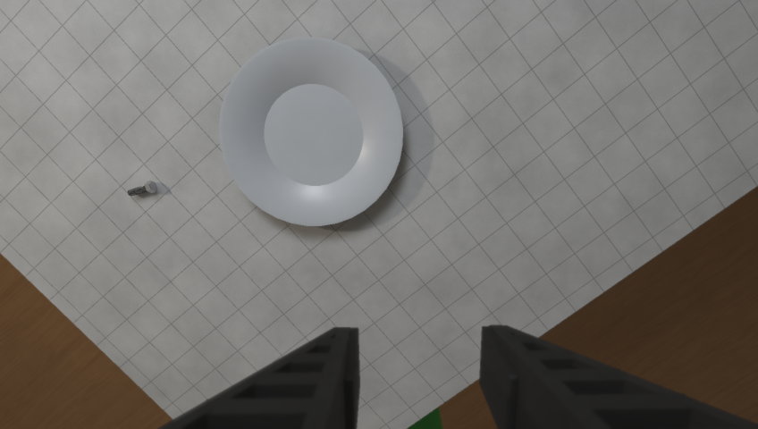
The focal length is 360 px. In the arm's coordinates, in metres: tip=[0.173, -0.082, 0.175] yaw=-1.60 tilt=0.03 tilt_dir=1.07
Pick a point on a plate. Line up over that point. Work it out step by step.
Plate: at (310, 131)
Going straight down, the gripper lands at: (398, 208)
Offset right in the picture ≈ -0.074 m
Offset up in the picture ≈ 0.067 m
Picture right, in the arm's axes = (cos(yaw), sin(yaw)) = (cos(-1.60), sin(-1.60)) = (-0.029, -1.000)
Picture up, in the arm's axes = (-sin(yaw), cos(yaw)) = (1.000, -0.029)
Move = offset right × picture right + offset up × picture up = -0.074 × (-0.029, -1.000) + 0.067 × (1.000, -0.029) = (0.069, 0.072) m
New position = tip + move = (0.173, -0.082) + (0.069, 0.072) = (0.242, -0.010) m
Distance to move = √(0.069² + 0.072²) = 0.100 m
Lined up to begin with (within 0.02 m)? 0.100 ≥ 0.02, so no
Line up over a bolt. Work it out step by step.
Bolt: at (146, 188)
Going straight down, the gripper lands at: (398, 208)
Offset right in the picture ≈ -0.219 m
Offset up in the picture ≈ 0.022 m
Picture right, in the arm's axes = (cos(yaw), sin(yaw)) = (cos(-1.60), sin(-1.60)) = (-0.029, -1.000)
Picture up, in the arm's axes = (-sin(yaw), cos(yaw)) = (1.000, -0.029)
Move = offset right × picture right + offset up × picture up = -0.219 × (-0.029, -1.000) + 0.022 × (1.000, -0.029) = (0.028, 0.218) m
New position = tip + move = (0.173, -0.082) + (0.028, 0.218) = (0.201, 0.136) m
Distance to move = √(0.028² + 0.218²) = 0.220 m
Lined up to begin with (within 0.02 m)? 0.220 ≥ 0.02, so no
